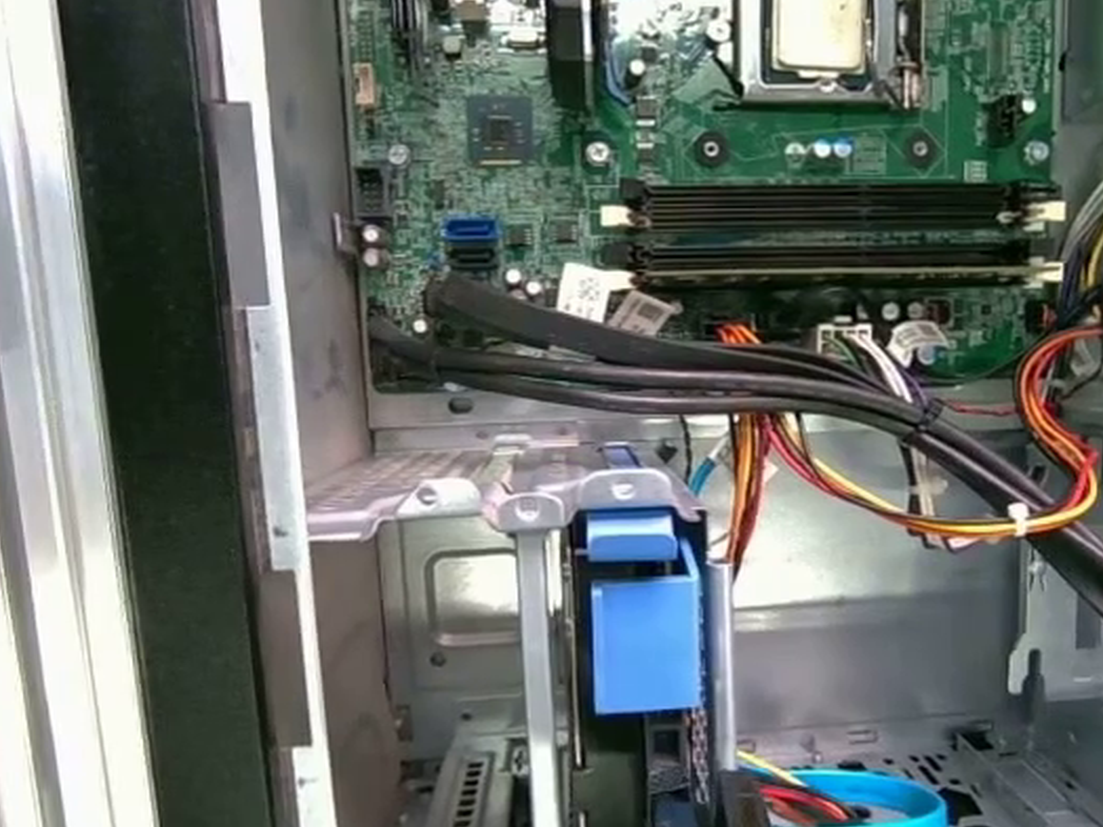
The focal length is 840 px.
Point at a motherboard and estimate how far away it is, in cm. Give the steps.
Location: (784, 148)
Edge pixels: (352, 168), (1051, 168)
Apparent span = 1051 - 352 = 699 px
Physical span ≈ 24.2 cm
Distance = focal length · physical span / apparent span = 840 · 24.2 / 699 = 29.1 cm
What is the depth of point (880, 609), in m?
0.331
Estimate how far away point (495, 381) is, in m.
0.228
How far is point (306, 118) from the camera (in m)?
0.237
